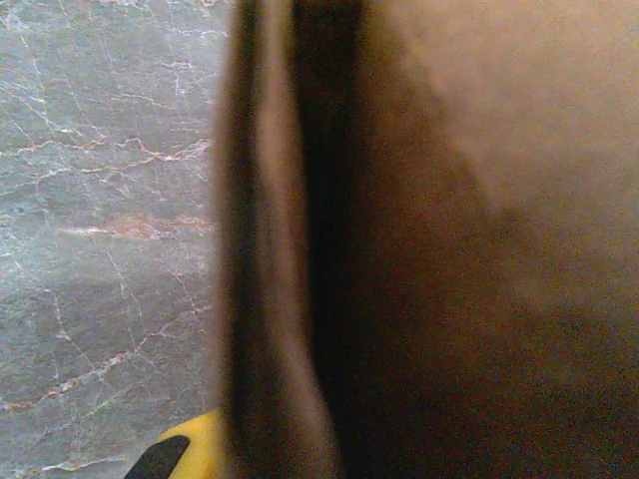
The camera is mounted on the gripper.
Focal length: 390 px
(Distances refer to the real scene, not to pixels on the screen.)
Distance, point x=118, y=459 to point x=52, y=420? about 3 cm
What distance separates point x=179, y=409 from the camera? about 15 cm
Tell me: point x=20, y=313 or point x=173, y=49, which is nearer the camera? point x=20, y=313
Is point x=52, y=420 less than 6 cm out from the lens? nope
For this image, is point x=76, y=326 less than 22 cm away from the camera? yep
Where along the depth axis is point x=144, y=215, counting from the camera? about 16 cm
